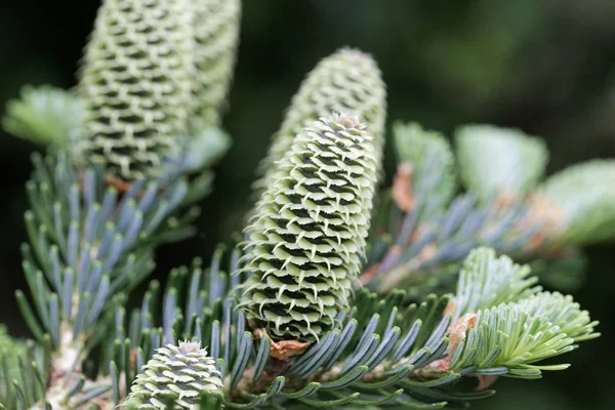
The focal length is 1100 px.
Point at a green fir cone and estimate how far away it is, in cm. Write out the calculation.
Pixel: (311, 231)
Opposite edges: (280, 337), (345, 116)
Size in the image = sqrt((345 - 280)^2 + (337 - 116)^2) = 230 px
True size ≈ 6.2 cm
Distance = focal length * true size / size in the image = 1100 * 6.2 / 230 = 29.7 cm
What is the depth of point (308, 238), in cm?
29.3
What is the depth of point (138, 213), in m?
0.350
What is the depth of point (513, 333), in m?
0.279
